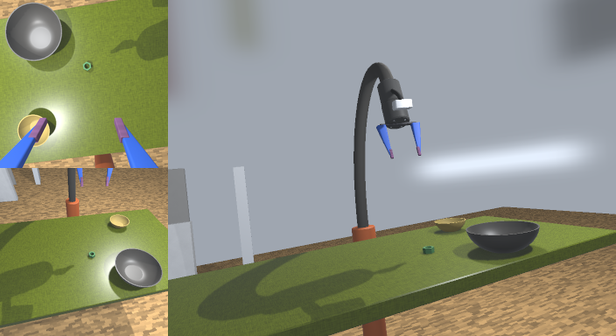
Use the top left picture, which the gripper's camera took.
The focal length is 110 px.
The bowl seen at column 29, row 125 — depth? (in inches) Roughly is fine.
15 inches

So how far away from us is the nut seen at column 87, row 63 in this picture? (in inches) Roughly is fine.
14 inches

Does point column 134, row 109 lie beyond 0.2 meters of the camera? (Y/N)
Y

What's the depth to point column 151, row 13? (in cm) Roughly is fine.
36 centimeters

